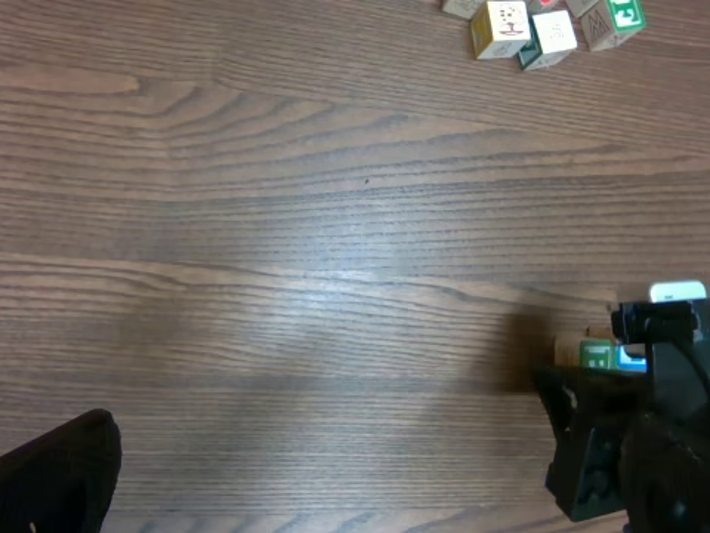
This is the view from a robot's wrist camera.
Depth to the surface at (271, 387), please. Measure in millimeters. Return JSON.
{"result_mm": 321}
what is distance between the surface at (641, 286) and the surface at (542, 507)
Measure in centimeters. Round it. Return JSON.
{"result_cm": 19}
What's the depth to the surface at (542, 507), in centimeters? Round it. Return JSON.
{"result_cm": 35}
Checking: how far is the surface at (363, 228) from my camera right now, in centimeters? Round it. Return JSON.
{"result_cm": 34}
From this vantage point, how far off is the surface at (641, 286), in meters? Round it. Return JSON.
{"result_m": 0.38}
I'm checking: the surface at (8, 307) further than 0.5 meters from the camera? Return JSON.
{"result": false}
